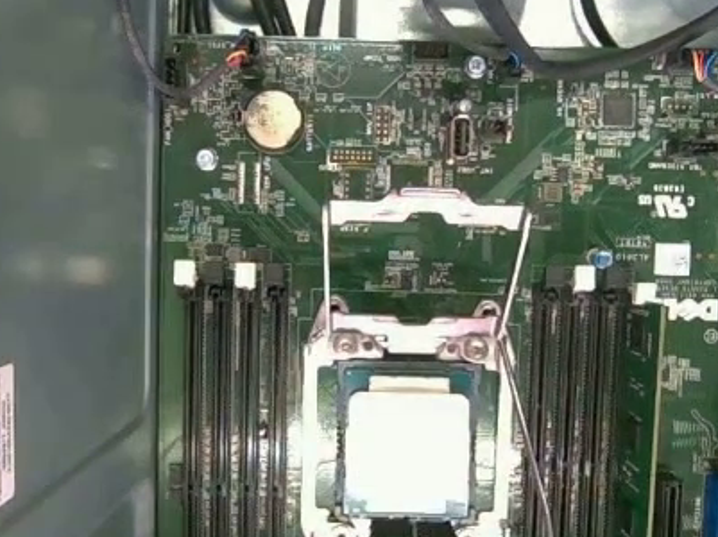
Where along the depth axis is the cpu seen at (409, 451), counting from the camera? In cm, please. 25 centimetres.
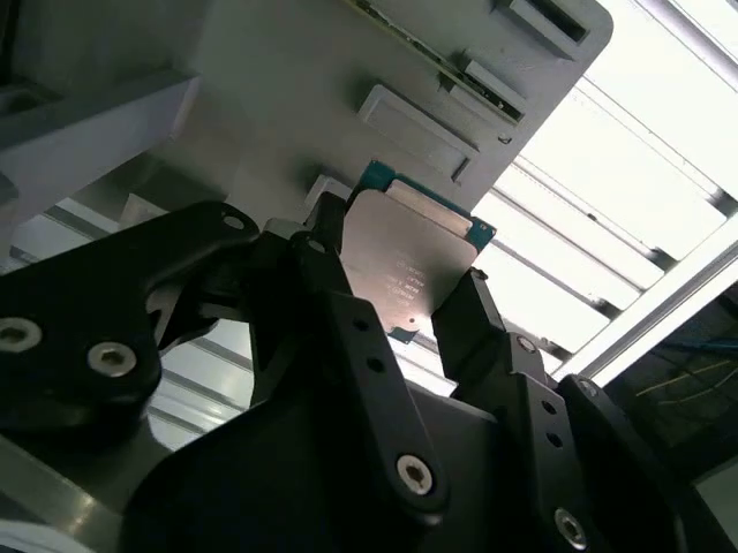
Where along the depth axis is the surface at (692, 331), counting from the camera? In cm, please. 123 centimetres.
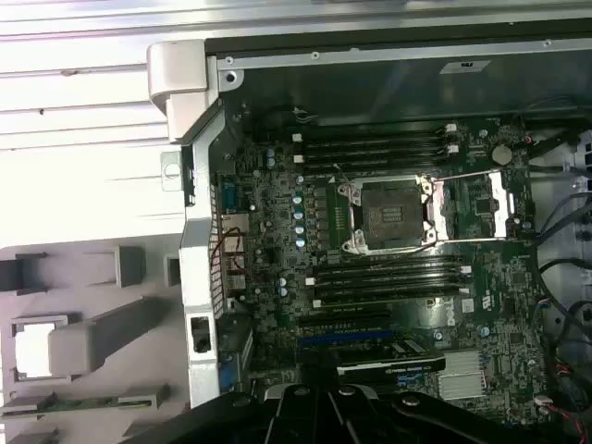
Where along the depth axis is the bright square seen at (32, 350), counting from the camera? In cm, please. 34 centimetres.
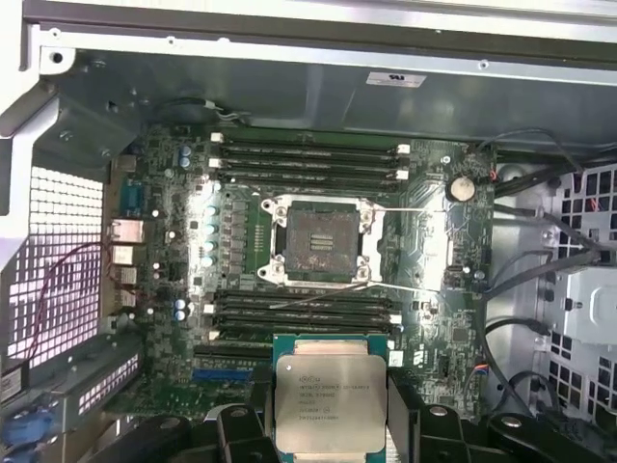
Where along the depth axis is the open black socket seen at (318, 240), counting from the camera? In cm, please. 32 centimetres.
